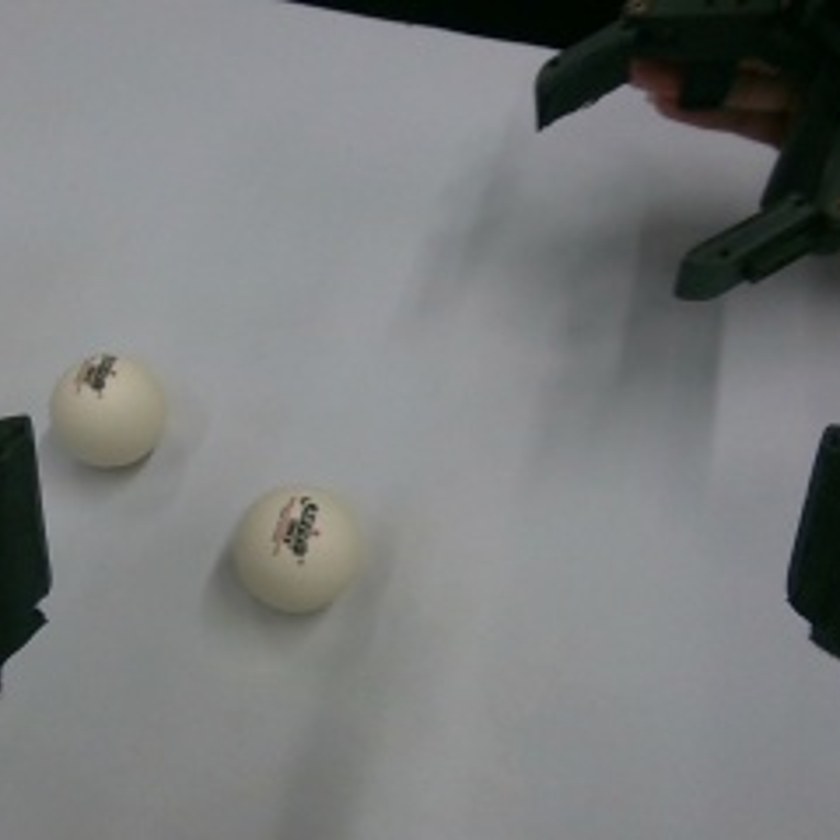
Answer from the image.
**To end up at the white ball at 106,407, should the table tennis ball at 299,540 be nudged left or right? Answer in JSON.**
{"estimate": "left"}

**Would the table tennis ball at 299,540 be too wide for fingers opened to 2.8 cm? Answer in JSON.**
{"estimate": true}

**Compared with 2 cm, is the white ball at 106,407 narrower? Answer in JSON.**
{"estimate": false}

